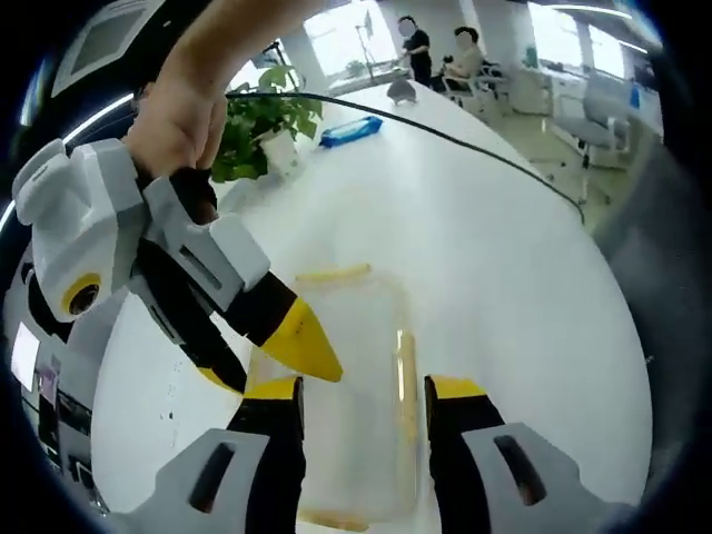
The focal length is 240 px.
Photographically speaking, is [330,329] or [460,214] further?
[460,214]

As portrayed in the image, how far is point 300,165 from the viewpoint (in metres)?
0.548

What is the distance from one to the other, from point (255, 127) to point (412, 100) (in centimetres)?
60.4

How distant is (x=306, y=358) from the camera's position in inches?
3.88

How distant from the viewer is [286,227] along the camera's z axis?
38.1 centimetres

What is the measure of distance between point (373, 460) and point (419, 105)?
93.6 cm

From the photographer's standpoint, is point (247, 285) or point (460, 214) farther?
point (460, 214)

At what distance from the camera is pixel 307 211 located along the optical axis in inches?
15.45

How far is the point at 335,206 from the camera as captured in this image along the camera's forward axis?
14.83 inches

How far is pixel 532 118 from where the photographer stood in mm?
2210

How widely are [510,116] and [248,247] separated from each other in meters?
3.811

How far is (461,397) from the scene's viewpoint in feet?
0.267

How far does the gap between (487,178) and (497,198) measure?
55mm

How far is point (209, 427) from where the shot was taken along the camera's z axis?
184 millimetres

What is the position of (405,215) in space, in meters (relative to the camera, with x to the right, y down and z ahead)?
(0.058, -0.070, 0.313)

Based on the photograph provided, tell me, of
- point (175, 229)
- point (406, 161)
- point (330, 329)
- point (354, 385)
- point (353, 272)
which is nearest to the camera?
point (175, 229)

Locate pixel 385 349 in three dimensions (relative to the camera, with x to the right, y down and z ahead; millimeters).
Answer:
(21, 76, 205)
